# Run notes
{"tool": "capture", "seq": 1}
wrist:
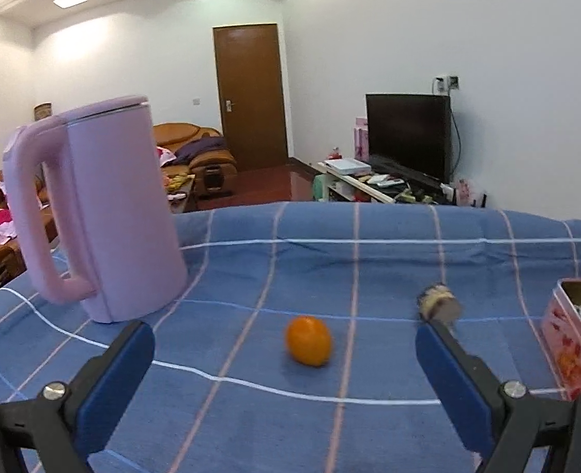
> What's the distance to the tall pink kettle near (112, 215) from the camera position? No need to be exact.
Somewhere near 0.25 meters.
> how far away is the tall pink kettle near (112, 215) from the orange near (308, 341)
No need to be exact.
Straight line: 0.20 meters.
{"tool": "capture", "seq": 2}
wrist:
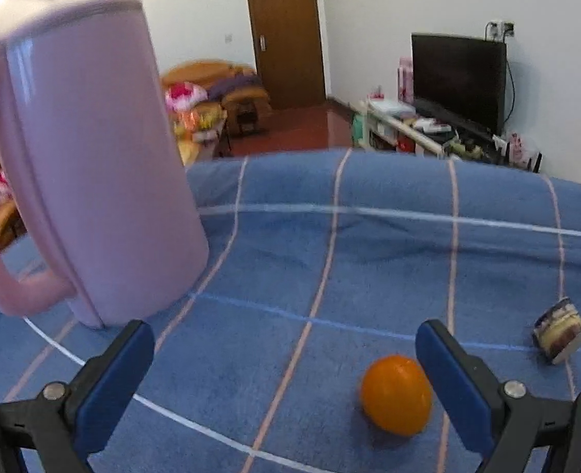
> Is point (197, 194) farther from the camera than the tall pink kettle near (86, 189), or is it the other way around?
My answer is point (197, 194).
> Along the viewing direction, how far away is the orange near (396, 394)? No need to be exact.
It's about 0.12 meters away.
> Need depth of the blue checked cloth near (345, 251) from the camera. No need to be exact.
The camera is 0.23 meters from the blue checked cloth near (345, 251).
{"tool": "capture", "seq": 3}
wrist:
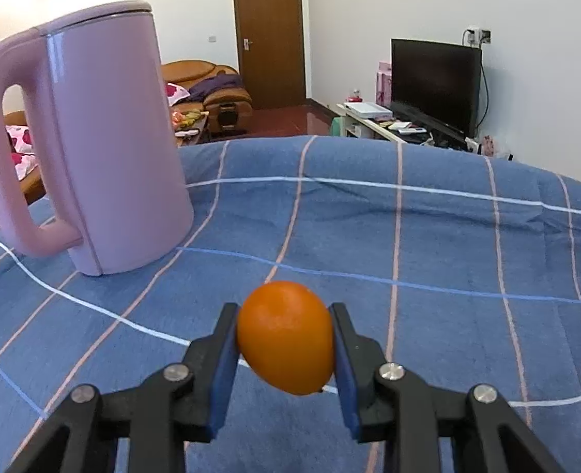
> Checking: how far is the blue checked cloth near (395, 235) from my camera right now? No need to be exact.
Maybe 0.25 meters.
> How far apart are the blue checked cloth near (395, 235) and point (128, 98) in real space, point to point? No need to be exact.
I get 0.24 meters.
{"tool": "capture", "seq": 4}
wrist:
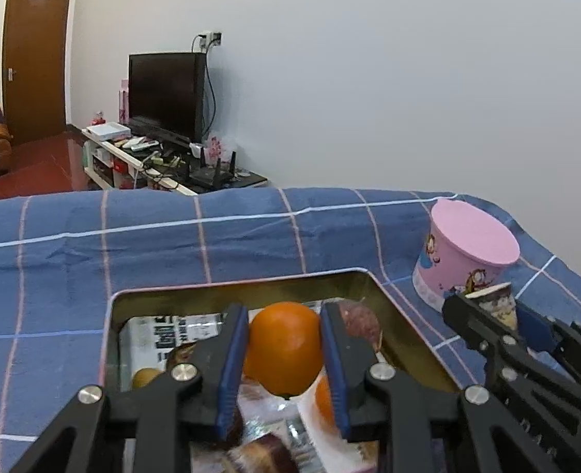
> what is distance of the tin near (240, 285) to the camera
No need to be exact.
The tin near (240, 285) sits about 0.22 meters away.
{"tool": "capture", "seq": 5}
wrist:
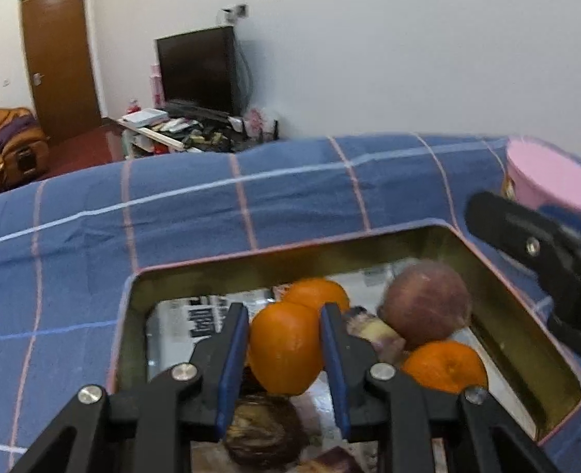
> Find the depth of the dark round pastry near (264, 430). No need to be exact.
Somewhere near 0.11 meters.
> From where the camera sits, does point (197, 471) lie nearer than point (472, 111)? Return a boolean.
True
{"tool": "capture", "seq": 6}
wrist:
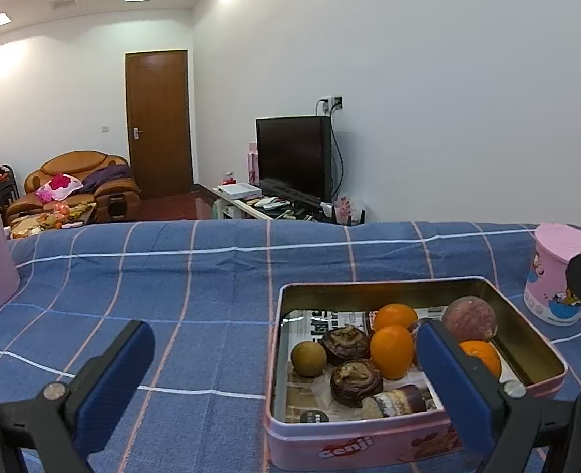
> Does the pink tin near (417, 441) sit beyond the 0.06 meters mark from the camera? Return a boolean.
True
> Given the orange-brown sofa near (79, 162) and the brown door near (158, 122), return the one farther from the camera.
The brown door, it's more distant.
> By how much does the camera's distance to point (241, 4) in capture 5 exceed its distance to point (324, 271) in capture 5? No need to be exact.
It's 1.02 meters deeper.
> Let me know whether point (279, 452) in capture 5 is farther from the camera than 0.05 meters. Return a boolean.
True
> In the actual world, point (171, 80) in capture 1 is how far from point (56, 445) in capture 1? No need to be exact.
Just about 4.36 meters.
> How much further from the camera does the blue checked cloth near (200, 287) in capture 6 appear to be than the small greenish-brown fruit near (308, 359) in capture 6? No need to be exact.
The blue checked cloth near (200, 287) in capture 6 is farther by 0.11 meters.
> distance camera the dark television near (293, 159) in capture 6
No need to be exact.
It's roughly 1.81 meters from the lens.
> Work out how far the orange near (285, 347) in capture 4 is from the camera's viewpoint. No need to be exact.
About 0.11 meters.
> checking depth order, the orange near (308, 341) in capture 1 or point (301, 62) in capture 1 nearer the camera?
The closer one is the orange near (308, 341) in capture 1.
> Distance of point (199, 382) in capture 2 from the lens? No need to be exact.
The camera is 0.16 meters from point (199, 382) in capture 2.
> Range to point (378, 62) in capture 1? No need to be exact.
Close to 1.97 meters.
